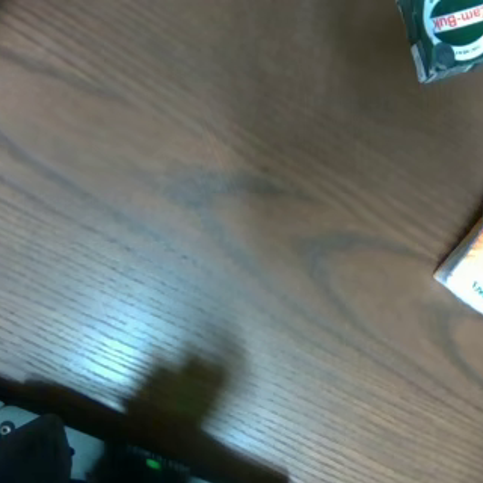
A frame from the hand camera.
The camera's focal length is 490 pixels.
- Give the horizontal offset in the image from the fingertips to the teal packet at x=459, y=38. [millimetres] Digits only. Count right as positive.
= +106
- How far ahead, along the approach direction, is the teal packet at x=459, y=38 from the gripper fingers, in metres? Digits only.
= 0.288
